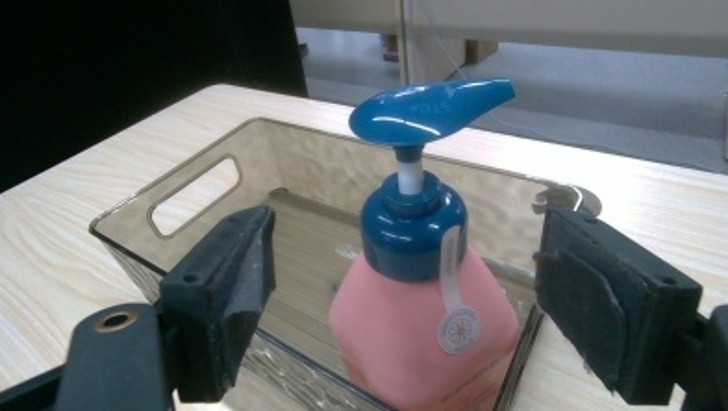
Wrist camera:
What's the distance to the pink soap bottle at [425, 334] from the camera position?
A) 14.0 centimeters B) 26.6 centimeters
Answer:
A
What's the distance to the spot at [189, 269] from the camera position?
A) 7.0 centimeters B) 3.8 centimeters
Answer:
A
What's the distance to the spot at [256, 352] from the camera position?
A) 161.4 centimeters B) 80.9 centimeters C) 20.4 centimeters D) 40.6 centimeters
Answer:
C
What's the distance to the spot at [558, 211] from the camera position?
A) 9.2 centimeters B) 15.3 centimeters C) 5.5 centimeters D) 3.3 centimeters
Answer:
A
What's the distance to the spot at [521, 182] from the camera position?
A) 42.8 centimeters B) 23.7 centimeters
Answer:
B
